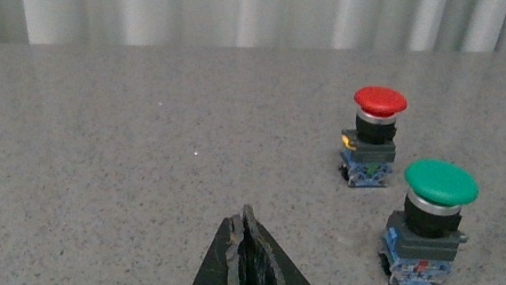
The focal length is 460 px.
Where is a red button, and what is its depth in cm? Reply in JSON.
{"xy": [380, 101], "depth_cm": 34.2}
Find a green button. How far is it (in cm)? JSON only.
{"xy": [439, 181], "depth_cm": 25.1}
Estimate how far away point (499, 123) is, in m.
0.469
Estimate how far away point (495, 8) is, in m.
0.625
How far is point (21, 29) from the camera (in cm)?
68.5
